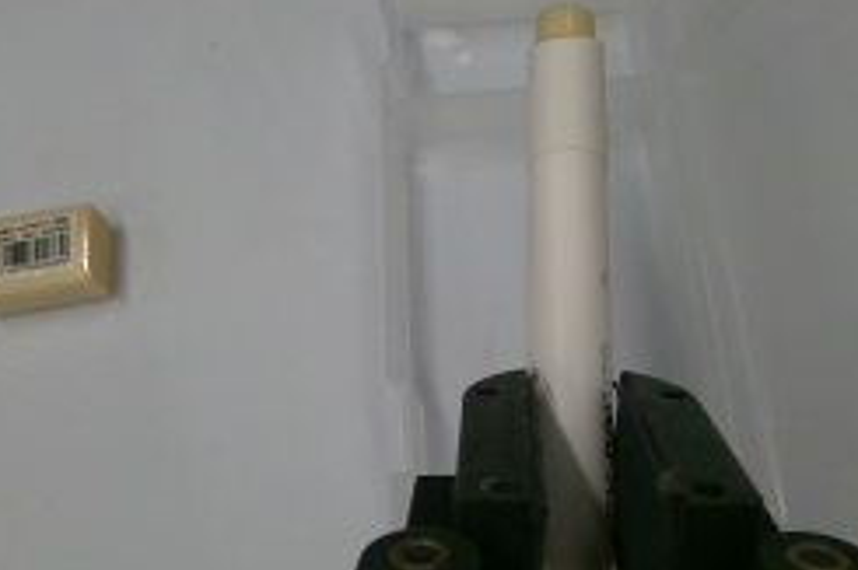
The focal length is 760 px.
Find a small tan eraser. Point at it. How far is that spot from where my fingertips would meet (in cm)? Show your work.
Where the fingertips would meet: pixel (556, 421), depth ≈ 11.2 cm
Small tan eraser: pixel (40, 253), depth ≈ 19.1 cm
Forward = object depth − fingertip depth = 19.1 − 11.2 = 7.9 cm
Right of the fingertips ≈ -12.4 cm
Down from the fingertips ≈ -3.8 cm
Distance = √(forward² + right² + down²) = √(7.9² + (-12.4)² + (-3.8)²) = 15.2 cm
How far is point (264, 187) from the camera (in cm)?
20.9
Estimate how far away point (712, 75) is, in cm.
21.3
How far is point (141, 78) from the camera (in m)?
0.224
